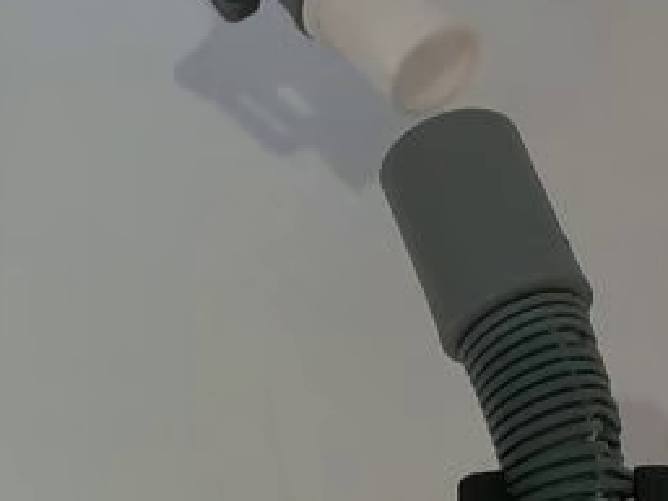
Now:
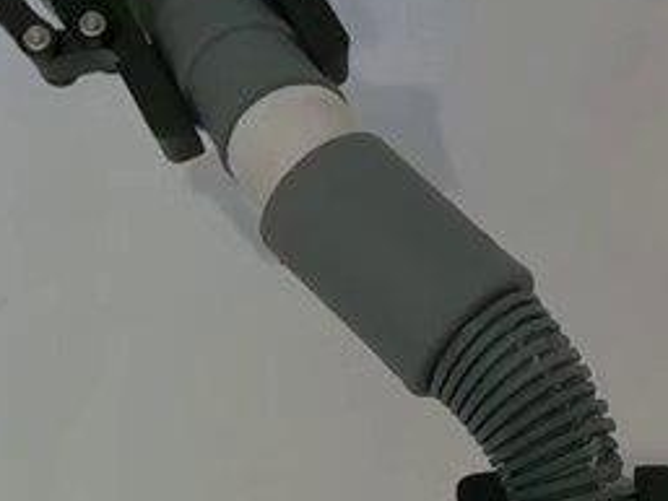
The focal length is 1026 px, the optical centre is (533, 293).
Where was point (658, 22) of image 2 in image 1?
out of view
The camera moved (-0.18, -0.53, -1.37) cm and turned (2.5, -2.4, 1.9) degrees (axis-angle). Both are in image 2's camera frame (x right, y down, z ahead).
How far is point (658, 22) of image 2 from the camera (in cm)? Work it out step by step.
Same point in image 1: out of view, so can't triangulate
Depth ≈ 46.1 cm
